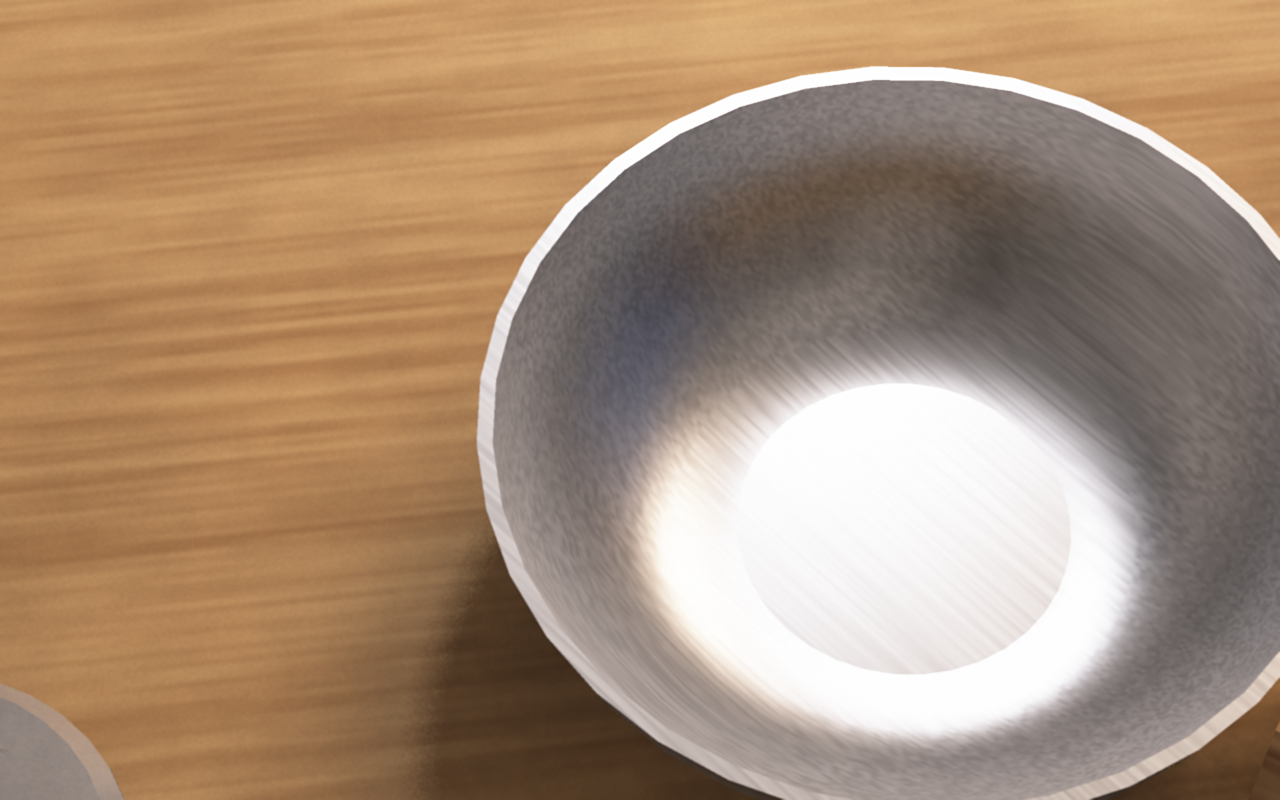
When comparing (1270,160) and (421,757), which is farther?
(1270,160)

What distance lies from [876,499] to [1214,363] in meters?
0.074

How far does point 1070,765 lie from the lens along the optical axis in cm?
57.7

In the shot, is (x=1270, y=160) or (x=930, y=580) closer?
(x=930, y=580)

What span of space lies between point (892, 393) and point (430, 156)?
119 millimetres

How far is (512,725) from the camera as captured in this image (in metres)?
0.604

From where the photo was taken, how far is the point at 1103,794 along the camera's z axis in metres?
0.544

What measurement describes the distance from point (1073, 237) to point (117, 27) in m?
0.225

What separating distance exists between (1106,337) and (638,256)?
0.099m

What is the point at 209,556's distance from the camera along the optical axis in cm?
62.5

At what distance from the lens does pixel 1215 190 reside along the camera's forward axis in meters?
0.614

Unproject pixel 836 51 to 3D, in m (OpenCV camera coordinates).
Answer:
(0.045, -0.079, 0.692)

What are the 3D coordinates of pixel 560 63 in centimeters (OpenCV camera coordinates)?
(-1.8, -7.6, 69.1)

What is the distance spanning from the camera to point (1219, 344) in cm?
62.1

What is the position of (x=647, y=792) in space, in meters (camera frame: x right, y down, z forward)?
(0.001, 0.077, 0.596)

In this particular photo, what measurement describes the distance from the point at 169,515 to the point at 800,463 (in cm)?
13.1

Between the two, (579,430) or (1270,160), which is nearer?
(579,430)

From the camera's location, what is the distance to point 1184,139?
0.678m

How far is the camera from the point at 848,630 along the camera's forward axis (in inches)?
24.01

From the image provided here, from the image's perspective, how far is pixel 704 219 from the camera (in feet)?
2.086

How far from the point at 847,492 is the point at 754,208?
63 millimetres
